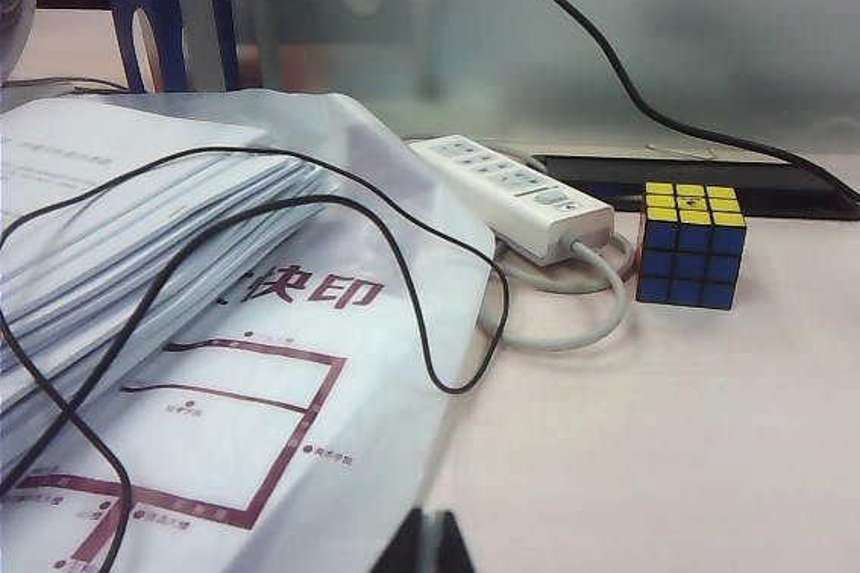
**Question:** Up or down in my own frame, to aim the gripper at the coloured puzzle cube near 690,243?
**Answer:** It's down in the gripper's frame.

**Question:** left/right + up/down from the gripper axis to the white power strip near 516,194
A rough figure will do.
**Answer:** It's 18mm right and 117mm down.

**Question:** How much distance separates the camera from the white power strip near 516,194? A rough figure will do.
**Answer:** Estimated at 468mm.

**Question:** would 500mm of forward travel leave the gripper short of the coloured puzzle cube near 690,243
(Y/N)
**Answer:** N

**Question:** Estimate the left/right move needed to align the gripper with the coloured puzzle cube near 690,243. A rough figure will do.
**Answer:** For the coloured puzzle cube near 690,243: 120mm right.

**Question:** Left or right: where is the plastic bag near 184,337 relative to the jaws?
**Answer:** Left, judging by the image.

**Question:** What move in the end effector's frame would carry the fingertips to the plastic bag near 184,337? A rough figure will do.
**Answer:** Move 148mm left, 126mm down and 211mm forward.

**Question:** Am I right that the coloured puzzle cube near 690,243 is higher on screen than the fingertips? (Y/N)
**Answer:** Y.

